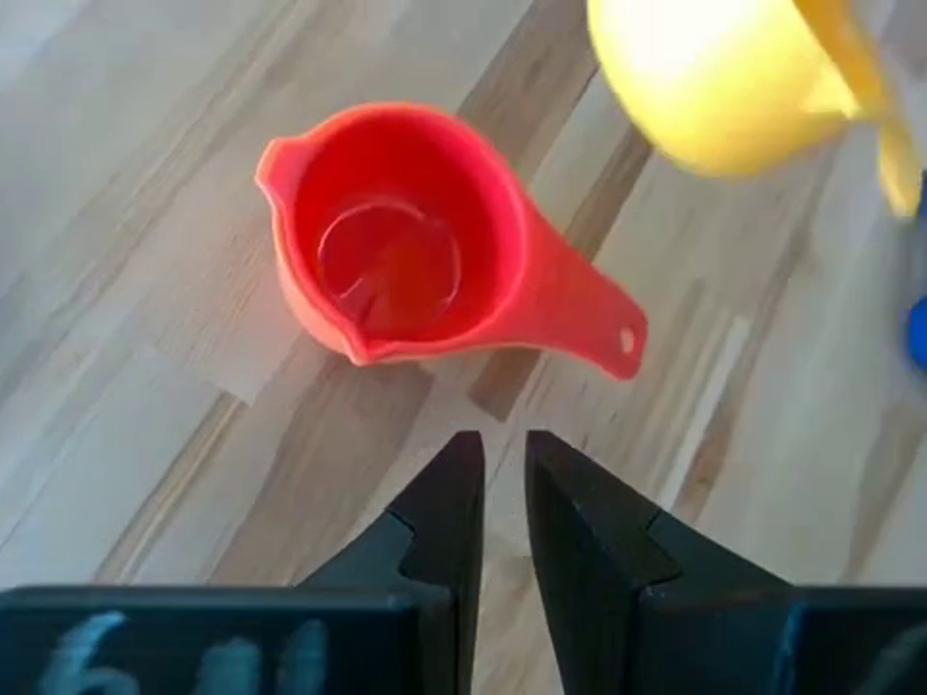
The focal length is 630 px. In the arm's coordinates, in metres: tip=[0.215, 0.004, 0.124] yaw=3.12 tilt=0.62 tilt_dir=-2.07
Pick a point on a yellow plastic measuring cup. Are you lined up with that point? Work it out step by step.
Yellow plastic measuring cup: at (742, 76)
Spot straight below the gripper: (366, 470)
Error right in the picture ≈ 0.040 m
Error up in the picture ≈ 0.072 m
Picture right, in the arm's axes = (cos(yaw), sin(yaw)) = (cos(3.12), sin(3.12)) = (-1.000, 0.022)
Picture up, in the arm's axes = (-sin(yaw), cos(yaw)) = (-0.022, -1.000)
Move = error right × picture right + error up × picture up = 0.040 × (-1.000, 0.022) + 0.072 × (-0.022, -1.000) = (-0.042, -0.071) m
Goal = tip + move = (0.215, 0.004) + (-0.042, -0.071) = (0.173, -0.067) m
Length of the move = √((-0.042)² + (-0.071)²) = 0.082 m
Lined up (within 0.02 m)? 0.082 ≥ 0.02, so no
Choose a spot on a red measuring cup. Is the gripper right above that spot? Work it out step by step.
Red measuring cup: at (433, 271)
Spot straight below the gripper: (366, 470)
Error right in the picture ≈ 0.021 m
Error up in the picture ≈ 0.077 m
Picture right, in the arm's axes = (cos(yaw), sin(yaw)) = (cos(3.12), sin(3.12)) = (-1.000, 0.022)
Picture up, in the arm's axes = (-sin(yaw), cos(yaw)) = (-0.022, -1.000)
Move = error right × picture right + error up × picture up = 0.021 × (-1.000, 0.022) + 0.077 × (-0.022, -1.000) = (-0.023, -0.077) m
Goal = tip + move = (0.215, 0.004) + (-0.023, -0.077) = (0.192, -0.073) m
Length of the move = √((-0.023)² + (-0.077)²) = 0.080 m
Lined up (within 0.02 m)? 0.080 ≥ 0.02, so no
